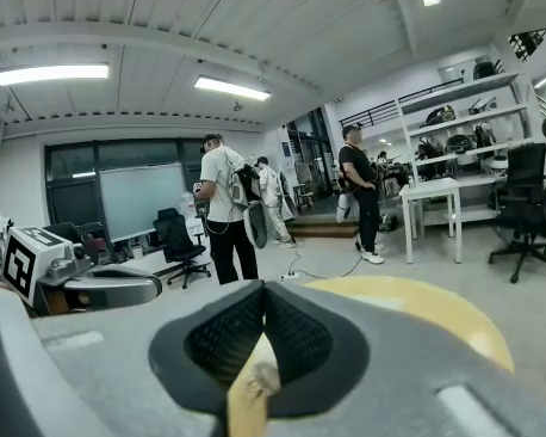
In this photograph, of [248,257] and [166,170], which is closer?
[248,257]

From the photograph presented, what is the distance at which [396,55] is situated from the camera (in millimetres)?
2060

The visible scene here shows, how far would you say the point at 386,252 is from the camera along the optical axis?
219.1 centimetres

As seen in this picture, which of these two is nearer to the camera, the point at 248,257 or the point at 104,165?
the point at 248,257

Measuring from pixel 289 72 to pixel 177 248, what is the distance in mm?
3325

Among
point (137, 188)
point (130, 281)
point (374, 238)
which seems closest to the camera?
point (130, 281)

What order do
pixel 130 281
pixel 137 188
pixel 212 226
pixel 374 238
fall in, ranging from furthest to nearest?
pixel 137 188 → pixel 374 238 → pixel 212 226 → pixel 130 281

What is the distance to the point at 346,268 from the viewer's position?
214.3cm

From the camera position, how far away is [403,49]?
1.913 metres

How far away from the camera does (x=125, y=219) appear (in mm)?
2704

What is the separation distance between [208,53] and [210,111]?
1847mm

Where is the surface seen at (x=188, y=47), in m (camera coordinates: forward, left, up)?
(1.299, 0.893, 1.812)

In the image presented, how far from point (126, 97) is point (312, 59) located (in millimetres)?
2985

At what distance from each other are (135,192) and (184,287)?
6.613 feet

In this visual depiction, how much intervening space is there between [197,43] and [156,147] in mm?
2399

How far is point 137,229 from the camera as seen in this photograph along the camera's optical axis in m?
2.862

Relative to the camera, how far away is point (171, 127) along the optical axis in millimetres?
2904

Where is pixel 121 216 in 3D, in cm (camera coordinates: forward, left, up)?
(264.4, 271.6, -4.9)

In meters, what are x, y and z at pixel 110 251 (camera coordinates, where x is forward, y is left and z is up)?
(2.511, 2.833, -0.675)

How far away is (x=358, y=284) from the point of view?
53.8 cm

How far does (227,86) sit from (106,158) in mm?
2624

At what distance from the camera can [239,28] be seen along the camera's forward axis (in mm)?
1332

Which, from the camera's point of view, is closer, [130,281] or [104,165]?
[130,281]
